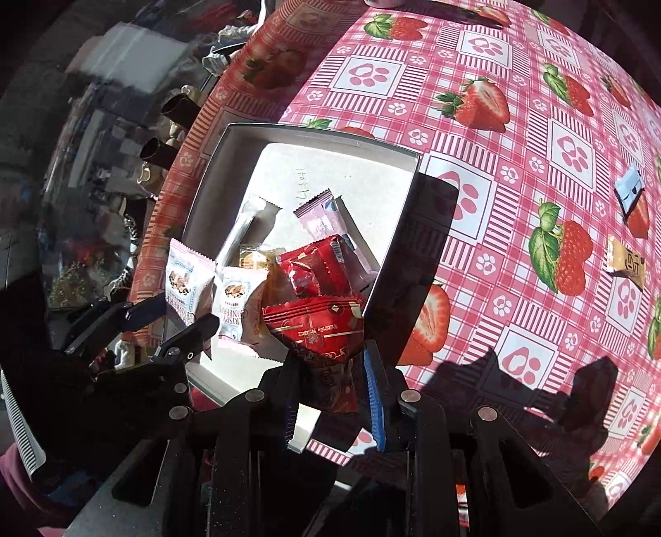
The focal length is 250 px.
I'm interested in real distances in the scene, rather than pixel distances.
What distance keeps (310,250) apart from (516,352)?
20.6cm

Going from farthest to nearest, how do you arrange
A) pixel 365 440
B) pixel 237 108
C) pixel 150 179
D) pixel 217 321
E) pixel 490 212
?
1. pixel 150 179
2. pixel 237 108
3. pixel 365 440
4. pixel 490 212
5. pixel 217 321

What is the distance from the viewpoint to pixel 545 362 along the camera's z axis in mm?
171

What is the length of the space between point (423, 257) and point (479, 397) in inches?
5.58

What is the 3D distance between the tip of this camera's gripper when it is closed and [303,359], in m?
0.026

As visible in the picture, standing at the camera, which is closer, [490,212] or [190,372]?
[490,212]

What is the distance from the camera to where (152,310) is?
15.6 centimetres

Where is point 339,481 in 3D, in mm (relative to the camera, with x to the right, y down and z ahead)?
(8, 227, 222)

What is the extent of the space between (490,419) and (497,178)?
0.701ft

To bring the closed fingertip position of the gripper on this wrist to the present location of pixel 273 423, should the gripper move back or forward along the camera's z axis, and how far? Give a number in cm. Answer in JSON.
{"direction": "back", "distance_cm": 6.0}

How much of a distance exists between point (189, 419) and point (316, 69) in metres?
0.351

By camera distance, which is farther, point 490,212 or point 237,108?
point 237,108

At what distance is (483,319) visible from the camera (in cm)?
19.2

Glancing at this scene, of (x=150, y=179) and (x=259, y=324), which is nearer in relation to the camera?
(x=259, y=324)

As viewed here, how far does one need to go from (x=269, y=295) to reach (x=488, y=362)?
21.2 cm

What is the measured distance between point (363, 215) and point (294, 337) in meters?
0.145

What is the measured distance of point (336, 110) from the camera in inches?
8.91

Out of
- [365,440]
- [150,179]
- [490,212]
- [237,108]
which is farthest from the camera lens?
[150,179]

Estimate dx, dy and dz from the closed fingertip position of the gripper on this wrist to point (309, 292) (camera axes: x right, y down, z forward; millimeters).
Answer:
(-19, -27, 69)

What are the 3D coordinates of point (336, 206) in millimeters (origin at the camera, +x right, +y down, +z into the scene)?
(4, -64, 216)

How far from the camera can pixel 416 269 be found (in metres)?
0.209

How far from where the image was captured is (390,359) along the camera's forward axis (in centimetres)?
21.3

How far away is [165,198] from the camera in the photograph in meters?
0.230

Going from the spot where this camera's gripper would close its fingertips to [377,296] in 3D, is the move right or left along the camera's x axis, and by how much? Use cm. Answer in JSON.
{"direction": "right", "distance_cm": 3.7}

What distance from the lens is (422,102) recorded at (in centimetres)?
20.2

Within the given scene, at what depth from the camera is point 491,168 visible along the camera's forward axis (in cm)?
18.8

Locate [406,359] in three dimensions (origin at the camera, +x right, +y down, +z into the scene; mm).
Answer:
(65, 70, 210)
